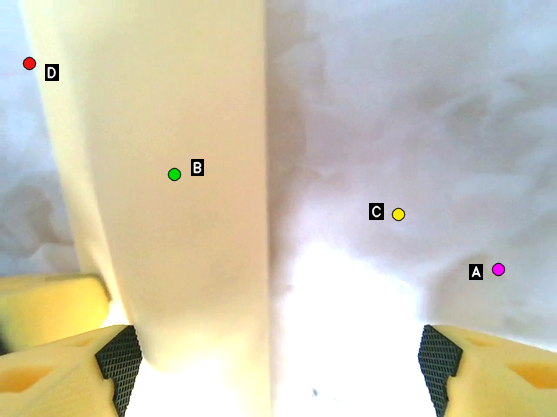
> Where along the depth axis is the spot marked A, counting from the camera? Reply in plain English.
It's roughly 8.9 centimetres from the lens.
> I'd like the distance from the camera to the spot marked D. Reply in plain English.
Somewhere near 10.5 centimetres.
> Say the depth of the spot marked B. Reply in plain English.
Estimated at 10.3 centimetres.
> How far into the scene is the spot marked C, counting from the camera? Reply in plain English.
The spot marked C sits about 9.1 centimetres away.
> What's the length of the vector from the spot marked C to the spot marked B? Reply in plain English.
I'd say 6.5 centimetres.
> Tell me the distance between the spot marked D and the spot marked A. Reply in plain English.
My estimate is 14.9 centimetres.
